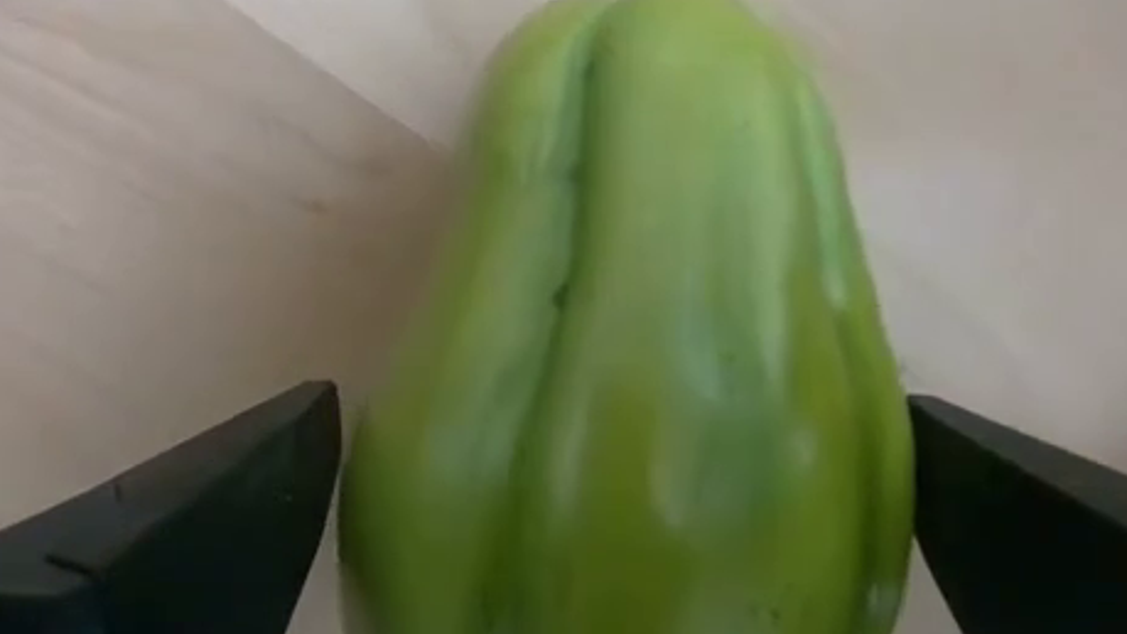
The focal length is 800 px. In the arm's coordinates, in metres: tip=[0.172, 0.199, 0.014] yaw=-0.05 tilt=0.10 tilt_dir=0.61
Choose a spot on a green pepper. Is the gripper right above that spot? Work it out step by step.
Green pepper: at (627, 350)
Going straight down, the gripper lands at: (634, 416)
Error right in the picture: about -0.005 m
Error up in the picture: about 0.017 m
Picture right, in the arm's axes = (cos(yaw), sin(yaw)) = (cos(-0.05), sin(-0.05)) = (0.999, -0.050)
Picture up, in the arm's axes = (-sin(yaw), cos(yaw)) = (0.050, 0.999)
Move = error right * picture right + error up * picture up = -0.005 * (0.999, -0.050) + 0.017 * (0.050, 0.999) = (-0.004, 0.017) m
Goal = tip + move = (0.172, 0.199) + (-0.004, 0.017) = (0.168, 0.216) m
Distance to move = sqrt((-0.004)^2 + 0.017^2) = 0.017 m
Lined up (within 0.02 m)? 0.017 < 0.02, so yes
